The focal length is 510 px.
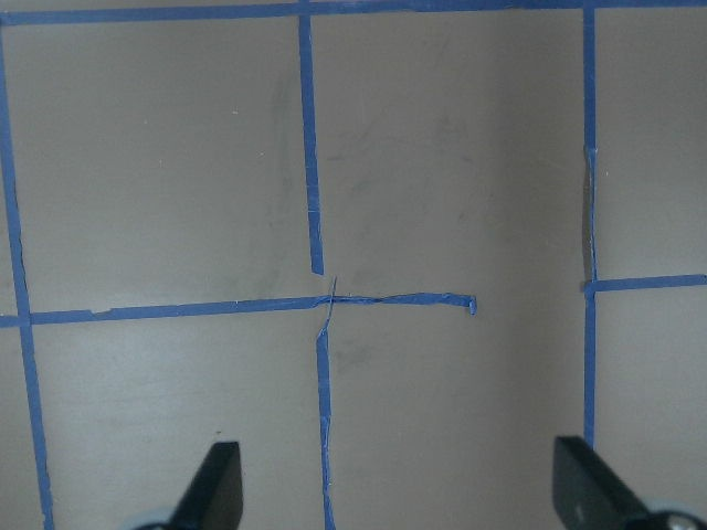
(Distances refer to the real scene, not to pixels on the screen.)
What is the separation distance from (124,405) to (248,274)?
156 millimetres

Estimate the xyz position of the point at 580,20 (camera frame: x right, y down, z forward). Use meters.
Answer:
(0.187, -0.205, 0.425)

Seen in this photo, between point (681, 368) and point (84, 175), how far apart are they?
546mm

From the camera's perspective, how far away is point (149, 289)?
42.9cm

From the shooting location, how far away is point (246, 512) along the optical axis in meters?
0.456

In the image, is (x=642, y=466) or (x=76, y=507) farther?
(x=642, y=466)

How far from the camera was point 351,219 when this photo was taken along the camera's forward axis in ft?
1.419

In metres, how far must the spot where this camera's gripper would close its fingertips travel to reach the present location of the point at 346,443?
0.311

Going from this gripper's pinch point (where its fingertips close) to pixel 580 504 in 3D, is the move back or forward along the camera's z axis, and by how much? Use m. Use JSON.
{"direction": "back", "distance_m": 0.032}

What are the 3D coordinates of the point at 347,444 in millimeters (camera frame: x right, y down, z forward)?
(-7, 158, 455)

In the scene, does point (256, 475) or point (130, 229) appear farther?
point (256, 475)

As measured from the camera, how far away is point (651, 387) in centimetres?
46.7

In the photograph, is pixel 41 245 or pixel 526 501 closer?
pixel 41 245

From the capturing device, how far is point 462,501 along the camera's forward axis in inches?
18.42

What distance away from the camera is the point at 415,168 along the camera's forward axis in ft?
1.413

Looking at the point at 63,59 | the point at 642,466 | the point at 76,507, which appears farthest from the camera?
the point at 642,466

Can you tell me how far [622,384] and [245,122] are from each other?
0.404 metres

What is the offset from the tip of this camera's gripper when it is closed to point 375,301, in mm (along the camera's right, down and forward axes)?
(5, -27, 282)

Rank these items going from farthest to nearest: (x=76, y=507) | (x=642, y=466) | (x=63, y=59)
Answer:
(x=642, y=466), (x=76, y=507), (x=63, y=59)

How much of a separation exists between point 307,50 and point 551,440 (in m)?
0.402

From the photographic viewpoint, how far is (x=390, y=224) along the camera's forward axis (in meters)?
0.435

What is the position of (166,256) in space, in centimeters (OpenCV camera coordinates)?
(-15.7, -0.8, 42.7)

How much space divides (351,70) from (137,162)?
19.0 centimetres

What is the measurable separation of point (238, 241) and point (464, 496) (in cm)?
30.7

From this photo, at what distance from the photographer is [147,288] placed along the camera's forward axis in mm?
429

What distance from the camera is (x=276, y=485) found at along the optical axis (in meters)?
0.455

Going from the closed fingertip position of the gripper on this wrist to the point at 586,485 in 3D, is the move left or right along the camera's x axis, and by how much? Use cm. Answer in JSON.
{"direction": "right", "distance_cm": 4.4}
